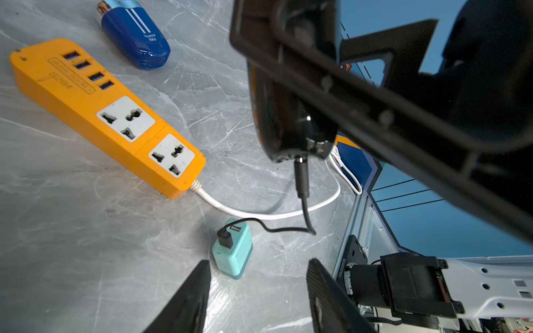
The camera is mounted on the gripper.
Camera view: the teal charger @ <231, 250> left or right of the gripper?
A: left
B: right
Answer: A
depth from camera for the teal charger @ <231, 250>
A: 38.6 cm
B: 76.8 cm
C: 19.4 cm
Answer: C
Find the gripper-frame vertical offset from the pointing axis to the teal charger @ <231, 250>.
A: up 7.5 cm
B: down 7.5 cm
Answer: B
